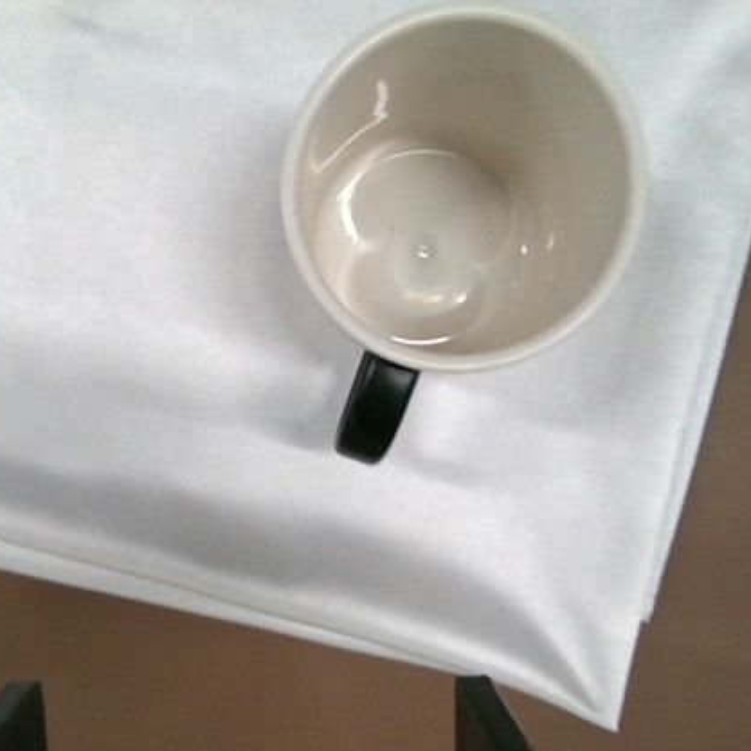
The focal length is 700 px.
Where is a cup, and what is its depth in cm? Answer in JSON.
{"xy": [463, 170], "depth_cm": 25.9}
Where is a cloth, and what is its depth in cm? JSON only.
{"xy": [27, 341], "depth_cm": 26.9}
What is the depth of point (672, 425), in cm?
25.7
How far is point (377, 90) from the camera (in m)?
0.219
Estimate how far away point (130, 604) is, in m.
0.281
